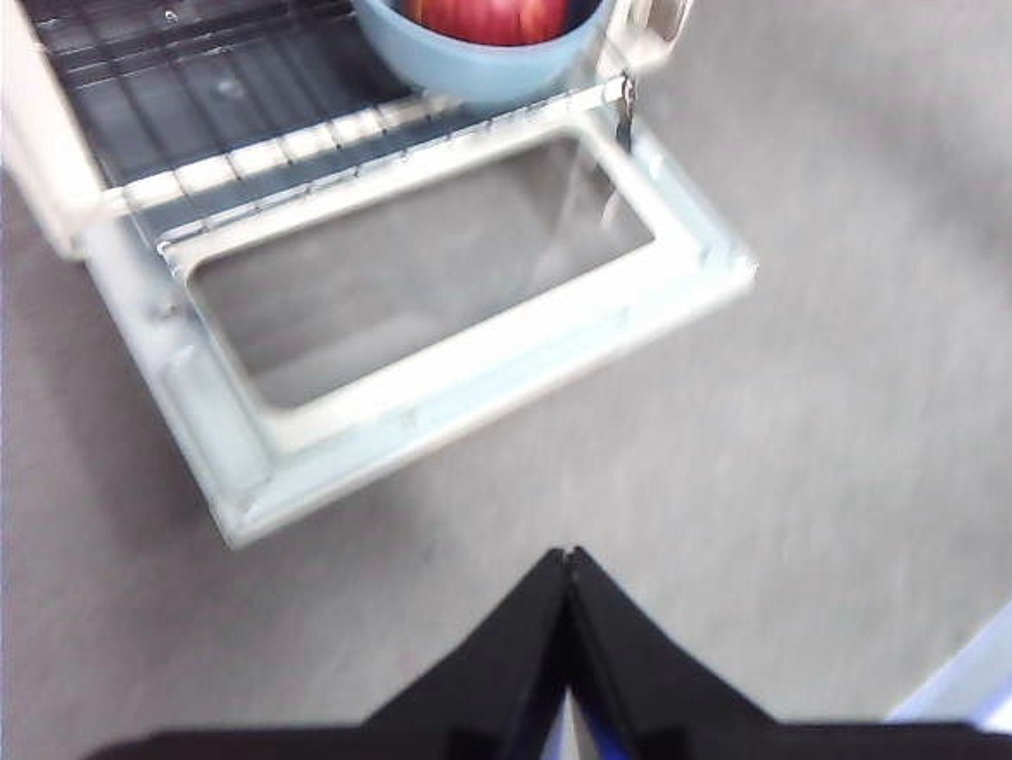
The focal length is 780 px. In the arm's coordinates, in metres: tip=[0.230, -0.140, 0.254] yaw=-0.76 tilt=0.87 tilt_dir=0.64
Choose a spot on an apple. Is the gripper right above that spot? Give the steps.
Apple: at (501, 26)
Where the gripper would land: (455, 758)
Offset right in the image: about -0.003 m
Offset up in the image: about 0.336 m
Image right, in the arm's axes = (cos(yaw), sin(yaw)) = (cos(-0.76), sin(-0.76)) = (0.725, -0.689)
Image up, in the arm's axes = (-sin(yaw), cos(yaw)) = (0.689, 0.725)
Move = offset right * image right + offset up * image up = -0.003 * (0.725, -0.689) + 0.336 * (0.689, 0.725) = (0.229, 0.246) m
Target = tip + move = (0.230, -0.140) + (0.229, 0.246) = (0.459, 0.106) m
Distance to move = sqrt(0.229^2 + 0.246^2) = 0.336 m
Lined up (within 0.02 m)? 0.336 >= 0.02, so no
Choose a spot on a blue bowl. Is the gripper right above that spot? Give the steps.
Blue bowl: at (486, 76)
Where the gripper would land: (455, 758)
Offset right in the image: about -0.010 m, ignoring height (the point only appears right of the landing spot because of the viewpoint)
Offset up in the image: about 0.307 m
Image right, in the arm's axes = (cos(yaw), sin(yaw)) = (cos(-0.76), sin(-0.76)) = (0.725, -0.689)
Image up, in the arm's axes = (-sin(yaw), cos(yaw)) = (0.689, 0.725)
Move = offset right * image right + offset up * image up = -0.010 * (0.725, -0.689) + 0.307 * (0.689, 0.725) = (0.204, 0.229) m
Target = tip + move = (0.230, -0.140) + (0.204, 0.229) = (0.434, 0.089) m
Distance to move = sqrt(0.204^2 + 0.229^2) = 0.307 m
Lined up (within 0.02 m)? 0.307 >= 0.02, so no
